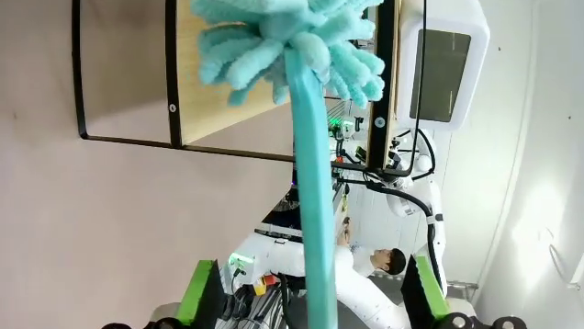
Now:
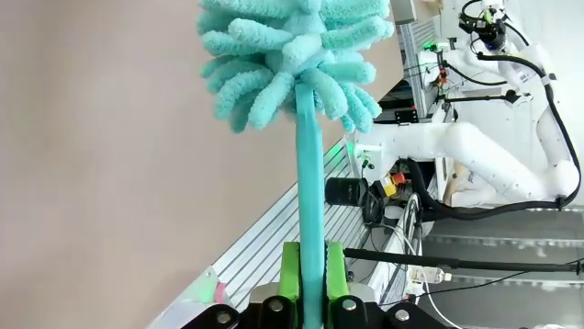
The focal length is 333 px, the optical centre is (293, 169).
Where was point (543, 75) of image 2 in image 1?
[429, 215]
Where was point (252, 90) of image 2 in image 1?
moved
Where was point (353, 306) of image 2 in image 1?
on the gripper
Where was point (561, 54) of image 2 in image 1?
[466, 145]
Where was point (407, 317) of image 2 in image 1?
on the gripper
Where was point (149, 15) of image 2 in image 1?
[20, 239]
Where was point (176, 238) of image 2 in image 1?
out of view
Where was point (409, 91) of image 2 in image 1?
hidden
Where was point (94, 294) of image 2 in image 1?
out of view
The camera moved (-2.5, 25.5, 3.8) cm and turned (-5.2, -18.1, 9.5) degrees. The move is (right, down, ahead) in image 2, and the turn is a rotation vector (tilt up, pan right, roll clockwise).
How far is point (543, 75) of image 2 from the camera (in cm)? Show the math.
Match in image 1: (429, 215)
Lens distortion: too large to triangulate
Depth ≈ 80.2 cm
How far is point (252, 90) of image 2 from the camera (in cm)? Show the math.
Match in image 1: it moved, so can't triangulate
Depth ≈ 12.6 cm
